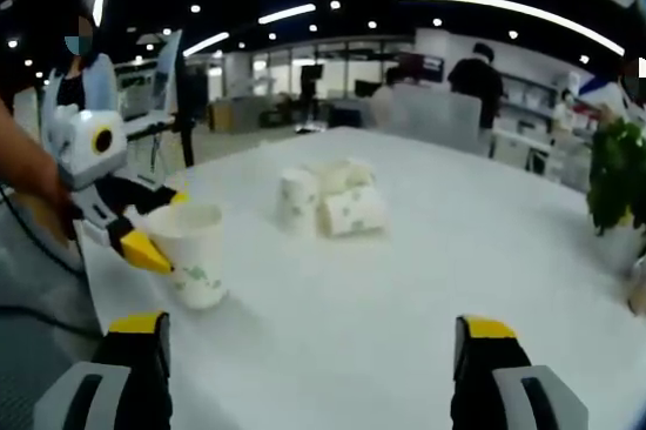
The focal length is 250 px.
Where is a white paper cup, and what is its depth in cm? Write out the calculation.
Location: (298, 183)
Edge pixels: (297, 169), (297, 234)
Size in the image = 234 − 169 = 65 px
Real size ≈ 9.3 cm
Distance = focal length × real size / size in the image = 250 × 9.3 / 65 = 35.8 cm
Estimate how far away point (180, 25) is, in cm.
358.1
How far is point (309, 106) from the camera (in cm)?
508.2
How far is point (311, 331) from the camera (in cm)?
21.4
